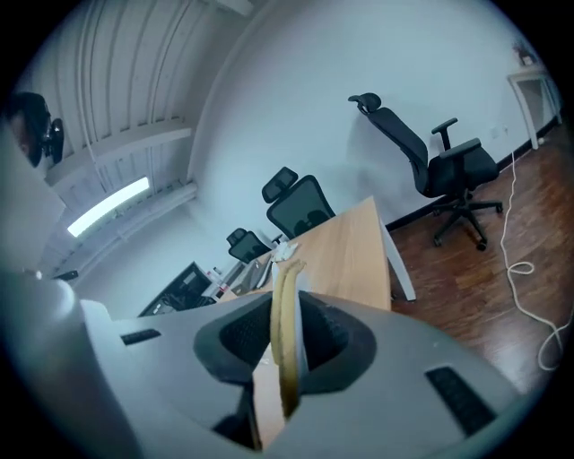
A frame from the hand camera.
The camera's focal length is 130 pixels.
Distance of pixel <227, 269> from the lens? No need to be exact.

107in

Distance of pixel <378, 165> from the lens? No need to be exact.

41in

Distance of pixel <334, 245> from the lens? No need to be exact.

18in

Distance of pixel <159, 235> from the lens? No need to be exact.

87in

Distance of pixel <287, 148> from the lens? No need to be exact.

52in

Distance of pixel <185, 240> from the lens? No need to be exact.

100in

